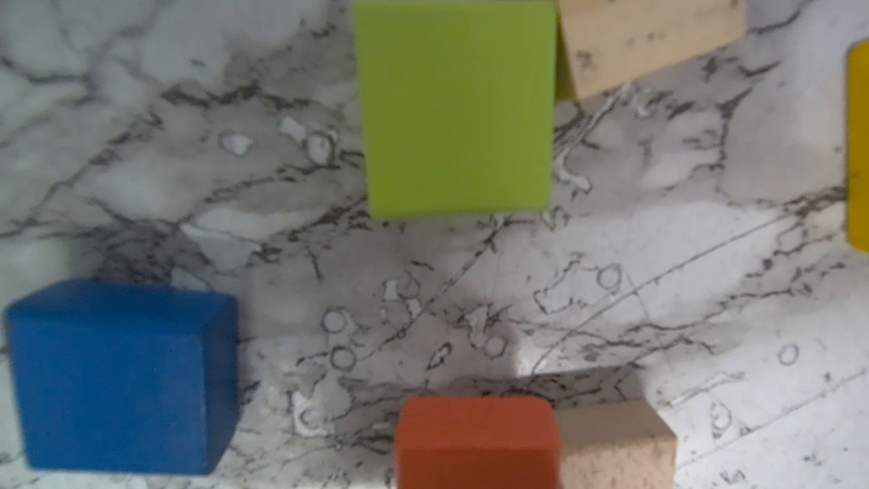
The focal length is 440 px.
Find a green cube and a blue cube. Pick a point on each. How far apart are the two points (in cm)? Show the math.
Green cube: at (457, 104), depth ~ 6.8 cm
Blue cube: at (119, 378), depth ~ 7.4 cm
Difference across the image ~ 6.9 cm
Depth difference = 7.4 - 6.8 = 0.6 cm
Distance = sqrt(difference across the image**2 + depth difference**2) = sqrt(6.9**2 + 0.6**2) = 6.9 cm
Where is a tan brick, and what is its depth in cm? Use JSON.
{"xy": [618, 473], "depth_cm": 9.5}
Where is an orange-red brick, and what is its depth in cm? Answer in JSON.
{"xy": [474, 473], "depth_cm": 7.9}
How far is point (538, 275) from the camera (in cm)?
9.5
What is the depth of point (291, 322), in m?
0.09
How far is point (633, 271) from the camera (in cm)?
9.8
